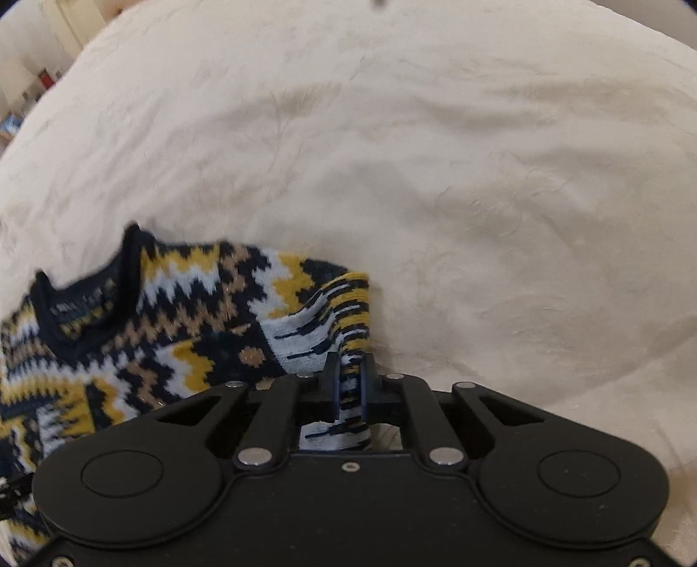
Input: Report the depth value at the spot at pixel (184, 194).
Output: 213mm
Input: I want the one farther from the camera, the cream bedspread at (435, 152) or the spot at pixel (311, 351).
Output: the cream bedspread at (435, 152)
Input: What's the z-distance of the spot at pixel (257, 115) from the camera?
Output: 235mm
